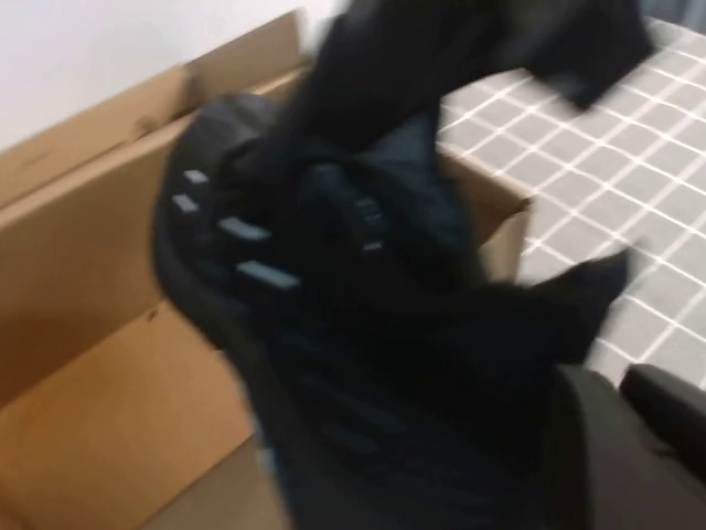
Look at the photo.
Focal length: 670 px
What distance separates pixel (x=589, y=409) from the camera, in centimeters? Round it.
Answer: 9 centimeters.
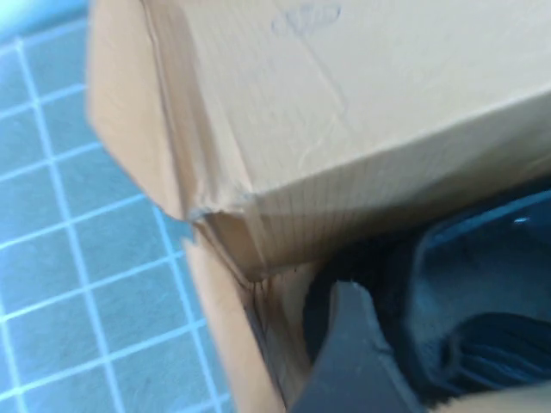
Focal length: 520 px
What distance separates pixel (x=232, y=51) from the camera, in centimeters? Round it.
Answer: 23 centimeters.
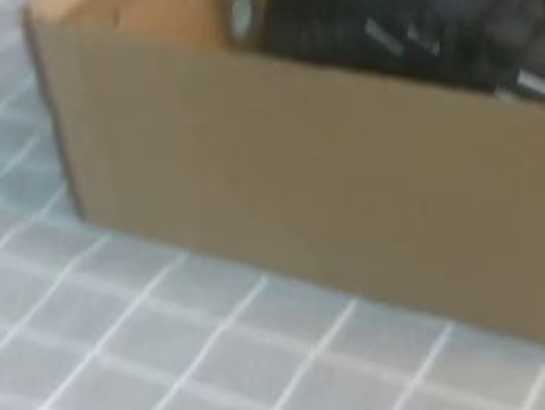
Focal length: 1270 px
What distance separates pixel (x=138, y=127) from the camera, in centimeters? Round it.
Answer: 60 centimeters.
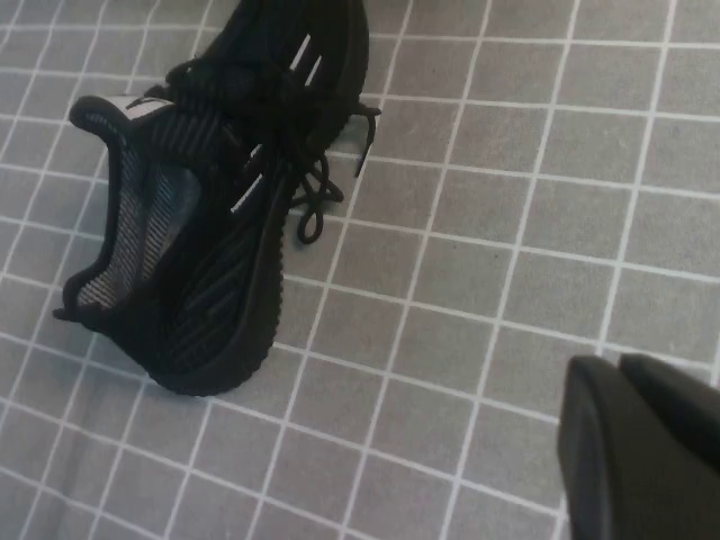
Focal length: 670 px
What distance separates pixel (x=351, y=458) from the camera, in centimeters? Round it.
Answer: 34 centimeters.
